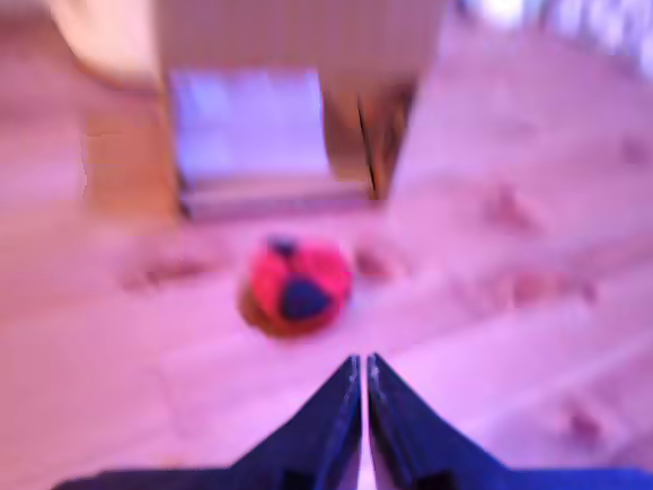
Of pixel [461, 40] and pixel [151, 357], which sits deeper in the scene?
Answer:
I think pixel [461, 40].
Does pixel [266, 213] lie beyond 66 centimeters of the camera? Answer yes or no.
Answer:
No.
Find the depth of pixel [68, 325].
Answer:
Looks like 28.7 centimeters.
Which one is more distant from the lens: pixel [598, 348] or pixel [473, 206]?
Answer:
Pixel [473, 206] is further.
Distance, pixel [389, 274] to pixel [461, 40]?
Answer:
About 42.6 centimeters apart.
